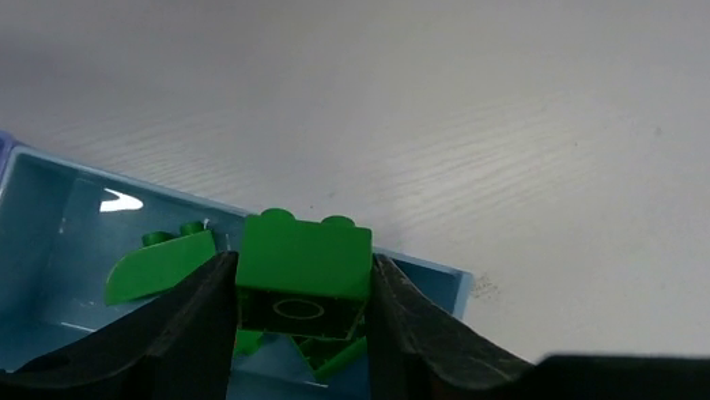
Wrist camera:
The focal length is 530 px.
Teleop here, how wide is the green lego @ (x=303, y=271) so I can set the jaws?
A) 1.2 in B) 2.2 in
A
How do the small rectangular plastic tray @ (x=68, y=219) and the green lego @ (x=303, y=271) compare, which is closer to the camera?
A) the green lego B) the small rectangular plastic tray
A
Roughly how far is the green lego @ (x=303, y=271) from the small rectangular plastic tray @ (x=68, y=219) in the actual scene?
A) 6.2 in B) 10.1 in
A
